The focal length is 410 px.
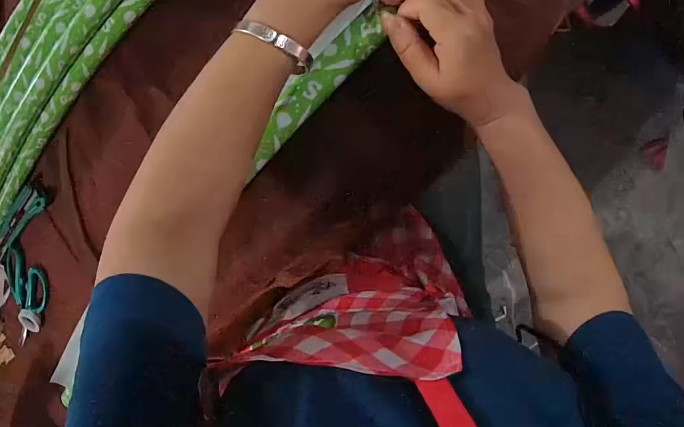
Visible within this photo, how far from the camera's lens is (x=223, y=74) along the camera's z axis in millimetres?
238

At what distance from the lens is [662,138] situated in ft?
3.030

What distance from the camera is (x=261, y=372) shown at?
0.230 m

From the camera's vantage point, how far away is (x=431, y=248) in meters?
0.483

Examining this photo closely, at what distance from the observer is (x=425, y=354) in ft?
0.796

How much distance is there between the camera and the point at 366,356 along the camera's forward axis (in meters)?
0.233

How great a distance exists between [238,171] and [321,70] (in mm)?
106

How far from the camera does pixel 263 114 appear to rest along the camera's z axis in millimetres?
276

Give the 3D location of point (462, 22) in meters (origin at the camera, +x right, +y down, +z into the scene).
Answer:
(0.081, -0.131, 0.248)

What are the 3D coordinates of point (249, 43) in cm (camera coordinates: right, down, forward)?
(-6.3, -11.1, 24.8)

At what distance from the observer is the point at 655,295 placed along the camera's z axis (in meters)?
1.062

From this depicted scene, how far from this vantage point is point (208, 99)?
0.755 feet

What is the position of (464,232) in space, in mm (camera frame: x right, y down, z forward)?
(154, 25, 500)
